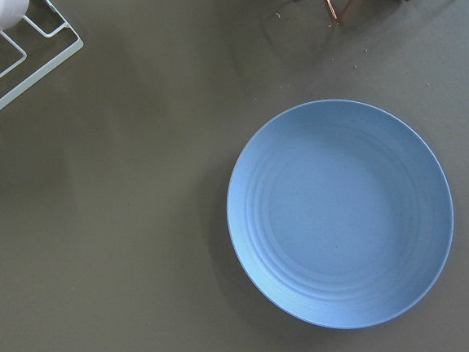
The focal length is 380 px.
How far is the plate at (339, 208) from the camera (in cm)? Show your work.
Physical span: about 22.4 cm
Opposite edges: (340, 100), (340, 327)
Span in the image = 327 - 100 = 227 px
Depth = focal length * physical span / span in the image = 380 * 22.4 / 227 = 37.5 cm
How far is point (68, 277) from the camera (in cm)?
38.6
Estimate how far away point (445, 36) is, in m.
0.438
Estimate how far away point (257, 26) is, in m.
0.436
